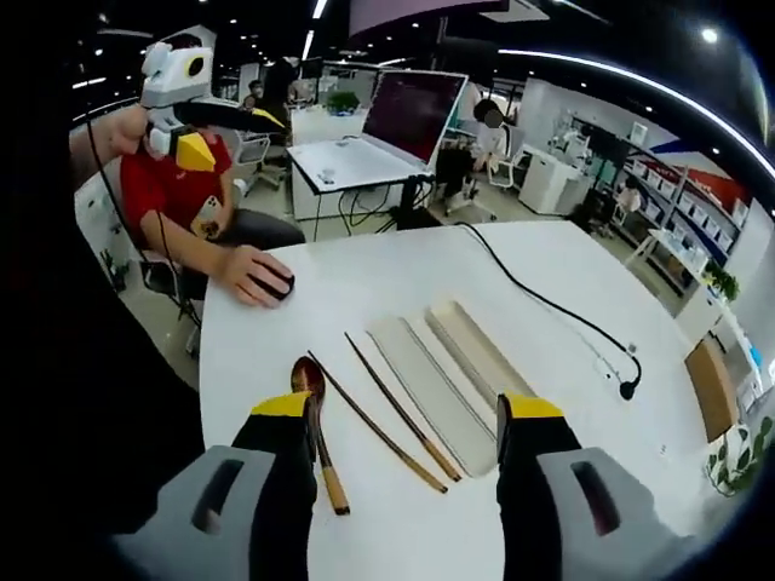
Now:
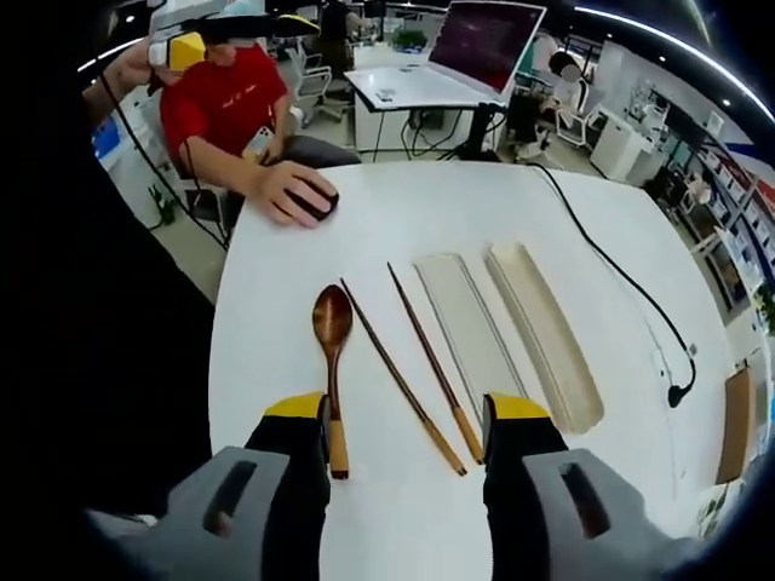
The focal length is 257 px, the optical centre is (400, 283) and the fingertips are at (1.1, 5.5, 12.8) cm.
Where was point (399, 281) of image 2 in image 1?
[356, 346]
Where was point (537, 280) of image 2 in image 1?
[472, 328]
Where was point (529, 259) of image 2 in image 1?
[463, 312]
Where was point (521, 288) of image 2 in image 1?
[460, 337]
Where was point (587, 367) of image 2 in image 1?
[532, 391]
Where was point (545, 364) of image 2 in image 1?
[493, 395]
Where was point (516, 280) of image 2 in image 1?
[454, 331]
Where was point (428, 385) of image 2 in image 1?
[398, 427]
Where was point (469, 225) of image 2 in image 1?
[409, 290]
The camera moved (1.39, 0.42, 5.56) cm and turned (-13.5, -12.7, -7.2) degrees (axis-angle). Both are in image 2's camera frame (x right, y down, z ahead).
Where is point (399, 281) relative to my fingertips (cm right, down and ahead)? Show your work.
In image 1: (356, 346)
Lens distortion: too large to triangulate
Depth by eye ≈ 28.4 cm
Right of the camera = (x - centre x) × depth / focal length = (399 - 400) × 28.4 / 257 = -0.1 cm
Down from the camera = (y - centre y) × depth / focal length = (281 - 283) × 28.4 / 257 = -0.2 cm
Offset = (right, down, depth) - fingertips = (-0.1, -0.2, 28.4) - (1.1, 5.5, 12.8) = (-1.2, -5.7, 15.6) cm
Between the fingers? no
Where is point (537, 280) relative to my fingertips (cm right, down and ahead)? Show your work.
In image 1: (472, 328)
Lens distortion: small
Corrected for the turn = (472, 328) rotated by (13.5, 12.7, 7.2) degrees = (534, 281)
Disparity in x = 534 - 537 = -3 px, too small to triangulate
Depth by eye ≈ 27.3 cm
Right of the camera ≈ 16.0 cm
Down from the camera ≈ -0.3 cm
Offset = (right, down, depth) - fingertips = (16.0, -0.3, 27.3) - (1.1, 5.5, 12.8) = (14.9, -5.8, 14.5) cm
Between the fingers? no
